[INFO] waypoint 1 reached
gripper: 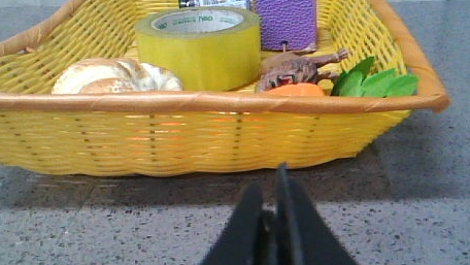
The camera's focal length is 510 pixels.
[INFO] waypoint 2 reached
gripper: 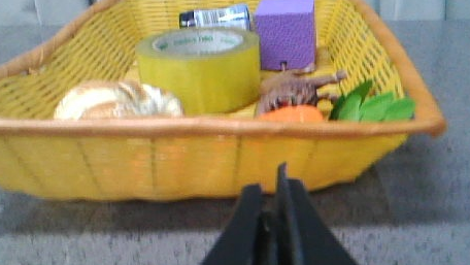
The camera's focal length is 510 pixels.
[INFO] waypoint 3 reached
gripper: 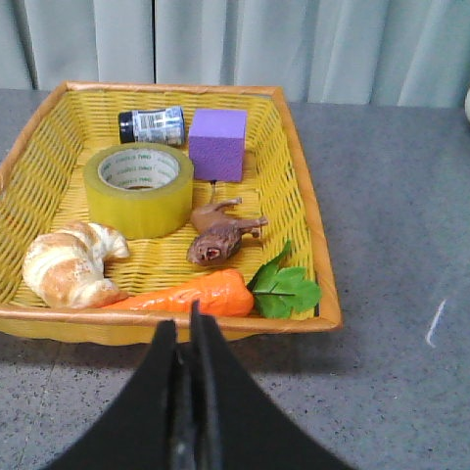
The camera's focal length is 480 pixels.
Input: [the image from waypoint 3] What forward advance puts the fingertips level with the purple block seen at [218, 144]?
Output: 416 mm in the pointing direction.
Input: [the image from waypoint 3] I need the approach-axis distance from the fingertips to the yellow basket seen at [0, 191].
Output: About 335 mm, forward only.
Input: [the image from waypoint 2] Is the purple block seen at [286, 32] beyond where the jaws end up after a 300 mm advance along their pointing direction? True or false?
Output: true
